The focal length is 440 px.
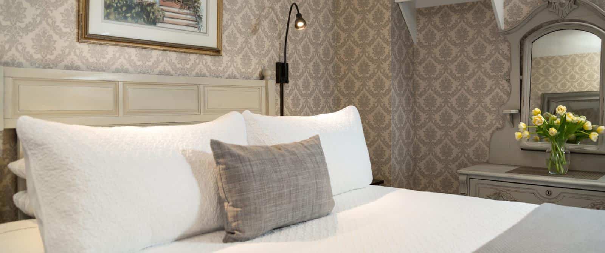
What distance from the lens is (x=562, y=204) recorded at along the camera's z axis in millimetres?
2365

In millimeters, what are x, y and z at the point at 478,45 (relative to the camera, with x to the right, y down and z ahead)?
(1210, -562, 3053)

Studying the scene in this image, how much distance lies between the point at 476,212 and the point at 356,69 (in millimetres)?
1762

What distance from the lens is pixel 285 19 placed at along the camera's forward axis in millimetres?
2896

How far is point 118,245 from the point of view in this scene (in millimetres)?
1177

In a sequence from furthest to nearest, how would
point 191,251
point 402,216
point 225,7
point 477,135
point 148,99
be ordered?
point 477,135 → point 225,7 → point 148,99 → point 402,216 → point 191,251

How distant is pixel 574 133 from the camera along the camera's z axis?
2.52m

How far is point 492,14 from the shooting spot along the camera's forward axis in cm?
298

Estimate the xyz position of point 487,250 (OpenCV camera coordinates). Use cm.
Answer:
(50, 34, 120)

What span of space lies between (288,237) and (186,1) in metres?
1.44

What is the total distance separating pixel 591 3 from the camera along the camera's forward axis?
2484mm

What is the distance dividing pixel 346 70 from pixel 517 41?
1.15 metres

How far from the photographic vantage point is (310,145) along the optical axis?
1.65 meters

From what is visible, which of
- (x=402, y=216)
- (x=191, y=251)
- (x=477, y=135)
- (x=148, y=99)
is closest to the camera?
(x=191, y=251)

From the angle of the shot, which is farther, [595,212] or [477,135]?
[477,135]

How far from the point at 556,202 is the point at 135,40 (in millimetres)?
2312

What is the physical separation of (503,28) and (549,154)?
2.81 ft

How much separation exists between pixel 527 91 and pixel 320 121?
1.56 meters

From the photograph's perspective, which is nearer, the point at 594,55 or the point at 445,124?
the point at 594,55

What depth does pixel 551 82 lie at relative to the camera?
2.67 metres

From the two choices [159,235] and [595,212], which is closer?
[159,235]

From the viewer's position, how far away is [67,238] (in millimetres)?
1104

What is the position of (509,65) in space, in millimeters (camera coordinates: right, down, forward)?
(1361, -402, 2918)
